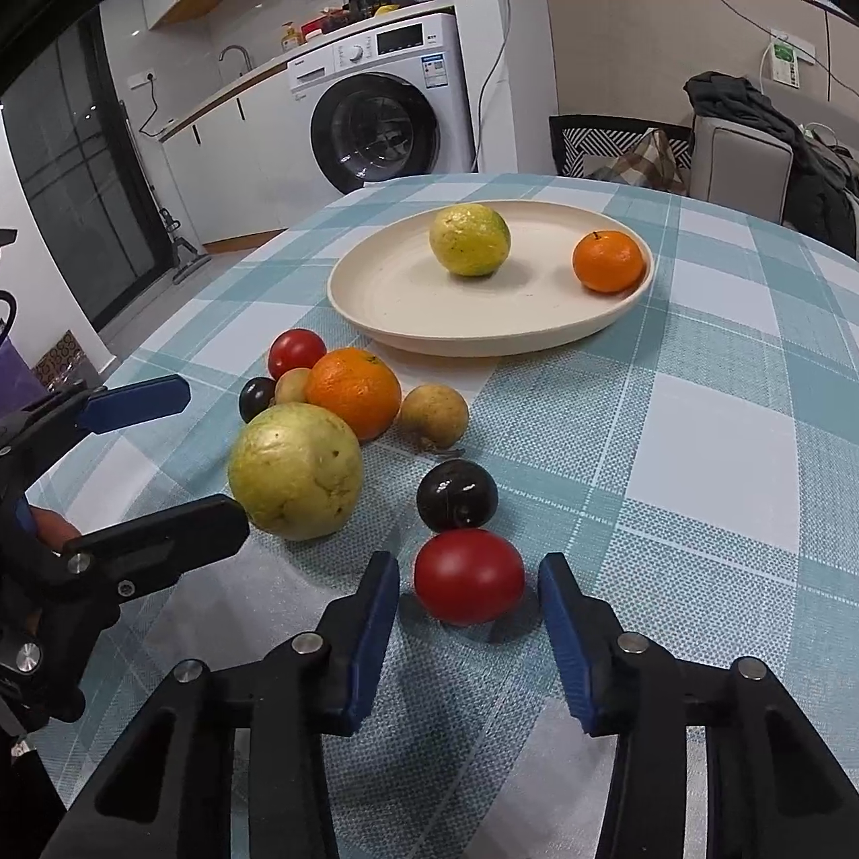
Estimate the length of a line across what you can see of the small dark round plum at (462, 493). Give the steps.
Actual size ≈ 2.6 cm
Edges: (416, 499), (497, 489)
Size in pixels = sqrt((497 - 416)^2 + (499 - 489)^2) = 82 px
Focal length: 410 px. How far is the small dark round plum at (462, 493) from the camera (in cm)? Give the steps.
Depth = focal length * actual size / size in pixels = 410 * 2.6 / 82 = 13.0 cm
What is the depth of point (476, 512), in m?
0.131
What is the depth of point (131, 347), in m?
1.338
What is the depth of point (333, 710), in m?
0.062
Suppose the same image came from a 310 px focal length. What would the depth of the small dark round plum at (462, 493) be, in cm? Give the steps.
Depth = focal length * actual size / size in pixels = 310 * 2.6 / 82 = 9.8 cm
